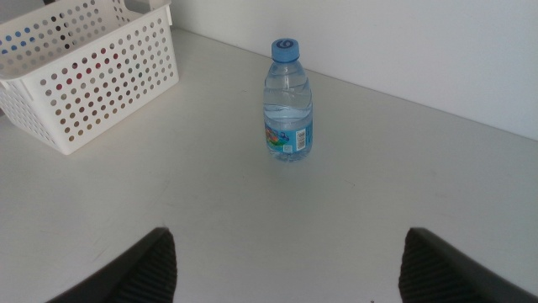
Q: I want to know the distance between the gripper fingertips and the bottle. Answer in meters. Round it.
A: 0.35 meters
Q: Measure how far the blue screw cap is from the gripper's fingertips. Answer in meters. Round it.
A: 0.35 meters
